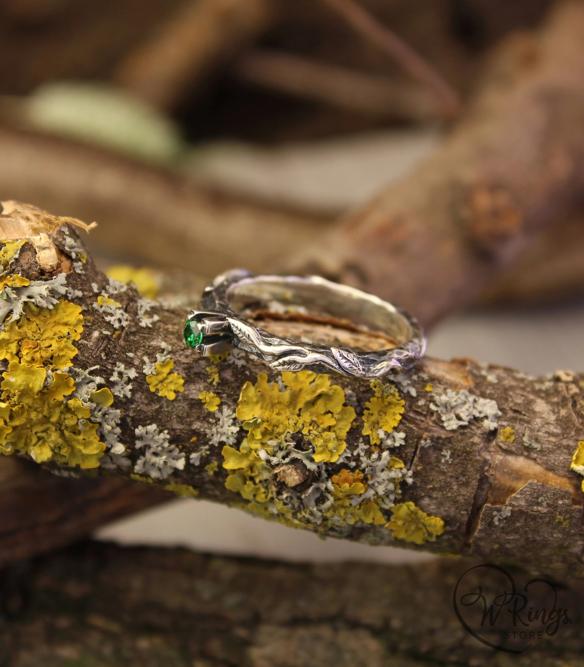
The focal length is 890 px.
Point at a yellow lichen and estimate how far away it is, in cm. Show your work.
Location: (297, 412)
Endpoints: (238, 401), (352, 423)
Size in the image = √((352 - 238)² + (423 - 401)²) = 116 px
Actual size ≈ 1.1 cm
Distance from the camera = focal length · actual size / size in the image = 890 · 1.1 / 116 = 8.4 cm
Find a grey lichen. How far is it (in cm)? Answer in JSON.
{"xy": [464, 409], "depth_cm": 8.6}
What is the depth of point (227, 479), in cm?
8.5
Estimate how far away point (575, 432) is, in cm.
8.6
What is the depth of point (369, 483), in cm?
8.4
